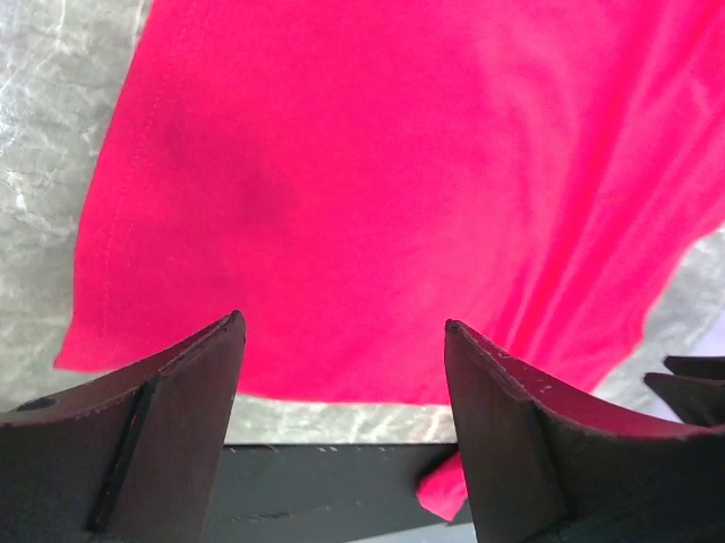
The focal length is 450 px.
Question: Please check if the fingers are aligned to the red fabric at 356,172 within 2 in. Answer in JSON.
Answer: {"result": true}

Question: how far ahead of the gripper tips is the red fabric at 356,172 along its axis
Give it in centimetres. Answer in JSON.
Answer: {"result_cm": 11.2}

